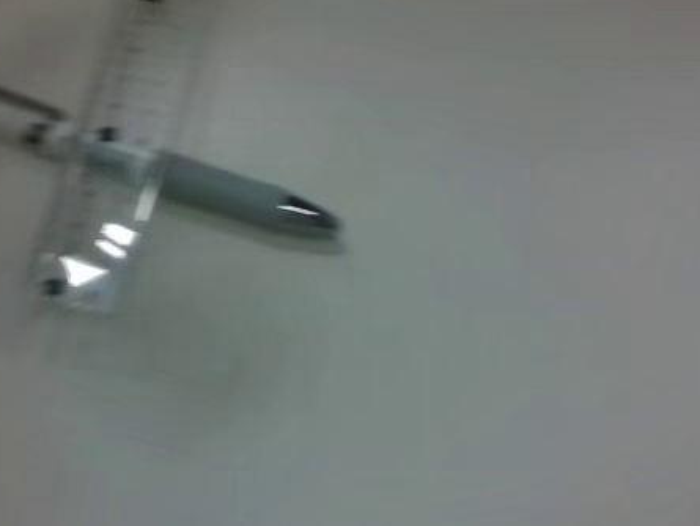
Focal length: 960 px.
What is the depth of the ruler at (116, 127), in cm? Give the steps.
Real span ≈ 2.8 cm
Edges: (80, 116), (170, 145)
Span in the image = sqrt((170 - 80)^2 + (145 - 116)^2) = 95 px
Depth = focal length * real span / span in the image = 960 * 2.8 / 95 = 28.3 cm
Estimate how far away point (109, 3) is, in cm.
30.5
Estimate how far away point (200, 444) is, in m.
0.26
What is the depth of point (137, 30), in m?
0.29
